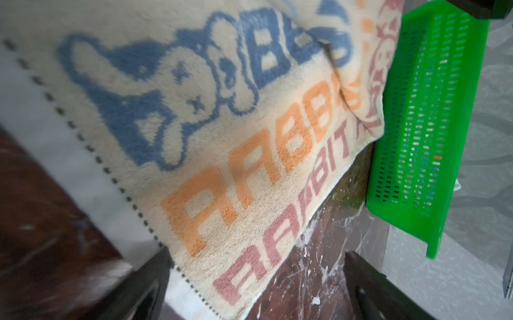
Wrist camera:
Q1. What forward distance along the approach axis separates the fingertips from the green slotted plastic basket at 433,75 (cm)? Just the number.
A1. 19.2

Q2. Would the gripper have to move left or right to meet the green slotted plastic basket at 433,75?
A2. right

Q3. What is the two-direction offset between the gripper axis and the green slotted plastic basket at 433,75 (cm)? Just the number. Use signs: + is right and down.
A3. (23.6, -7.5)

